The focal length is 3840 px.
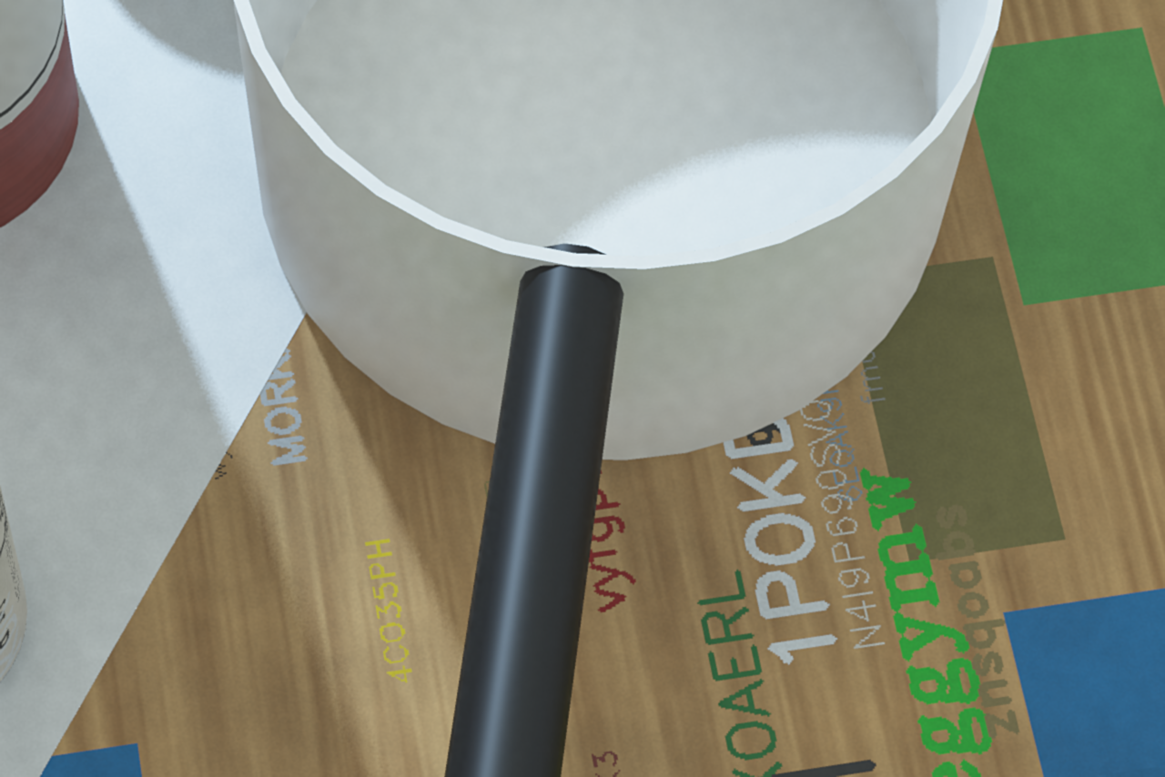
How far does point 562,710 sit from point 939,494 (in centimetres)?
17.2

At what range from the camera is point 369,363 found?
88.1 centimetres

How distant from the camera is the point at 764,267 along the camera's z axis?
2.650ft

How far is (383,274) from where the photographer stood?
2.732 feet

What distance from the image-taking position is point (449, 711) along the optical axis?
85.1 centimetres

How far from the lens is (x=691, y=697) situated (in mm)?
855

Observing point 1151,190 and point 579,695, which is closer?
point 579,695

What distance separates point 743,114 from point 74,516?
0.614 ft

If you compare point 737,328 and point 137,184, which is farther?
point 137,184

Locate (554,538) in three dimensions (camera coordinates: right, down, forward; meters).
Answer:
(-0.005, 0.029, 0.754)

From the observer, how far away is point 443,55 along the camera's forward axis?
925mm

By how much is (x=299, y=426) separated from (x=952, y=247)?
16.1 centimetres

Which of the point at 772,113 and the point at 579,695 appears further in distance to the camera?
the point at 772,113

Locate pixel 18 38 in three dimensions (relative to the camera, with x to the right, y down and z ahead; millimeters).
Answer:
(-125, -77, 849)

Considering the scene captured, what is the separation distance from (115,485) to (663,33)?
175 millimetres

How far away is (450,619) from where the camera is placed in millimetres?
862

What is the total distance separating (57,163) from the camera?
90.7 cm

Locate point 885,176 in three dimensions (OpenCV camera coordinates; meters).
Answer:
(0.064, -0.044, 0.807)

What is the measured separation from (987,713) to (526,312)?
14.9cm

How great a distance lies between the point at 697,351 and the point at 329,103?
0.437 feet

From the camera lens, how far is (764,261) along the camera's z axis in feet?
2.641
